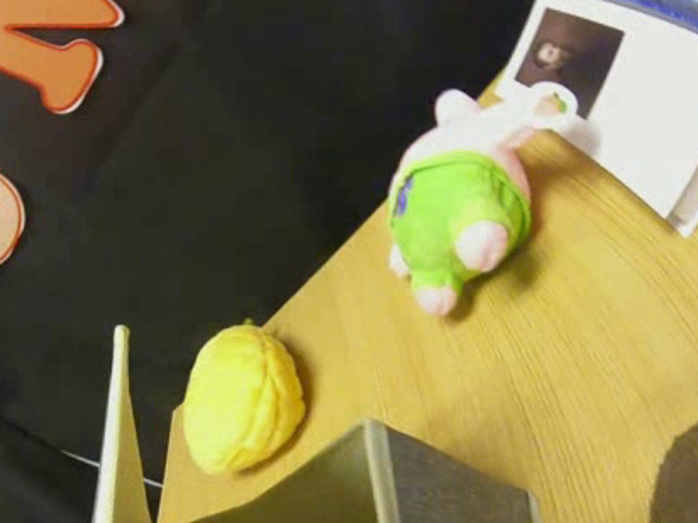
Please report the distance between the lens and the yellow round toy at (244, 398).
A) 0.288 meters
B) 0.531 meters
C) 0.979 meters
B)
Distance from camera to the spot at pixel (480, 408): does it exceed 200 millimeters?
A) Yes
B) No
A)
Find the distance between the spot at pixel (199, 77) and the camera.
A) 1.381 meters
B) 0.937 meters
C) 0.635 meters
C)
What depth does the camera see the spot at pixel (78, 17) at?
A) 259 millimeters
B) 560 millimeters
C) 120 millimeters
B)
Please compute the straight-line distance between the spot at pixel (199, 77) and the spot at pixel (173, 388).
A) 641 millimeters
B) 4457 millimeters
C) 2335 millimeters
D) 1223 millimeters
A)
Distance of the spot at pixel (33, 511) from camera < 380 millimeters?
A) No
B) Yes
A)
